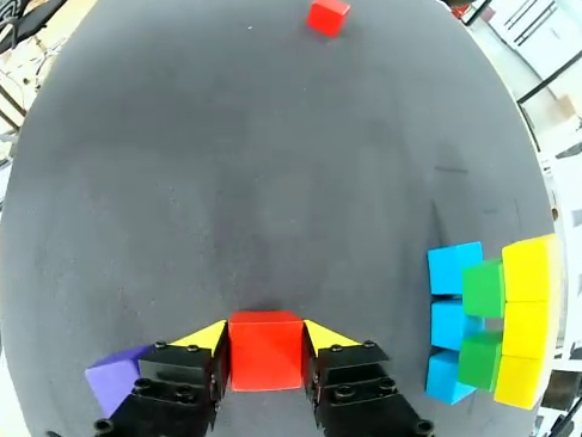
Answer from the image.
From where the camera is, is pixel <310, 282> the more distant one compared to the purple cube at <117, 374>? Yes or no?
Yes.

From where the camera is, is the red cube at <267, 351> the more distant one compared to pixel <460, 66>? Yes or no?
No.

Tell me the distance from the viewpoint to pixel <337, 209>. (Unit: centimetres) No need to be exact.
14

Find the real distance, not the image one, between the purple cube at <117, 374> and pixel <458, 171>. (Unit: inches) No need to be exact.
10

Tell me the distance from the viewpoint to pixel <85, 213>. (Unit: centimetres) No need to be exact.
11

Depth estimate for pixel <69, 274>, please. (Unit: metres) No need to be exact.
0.10

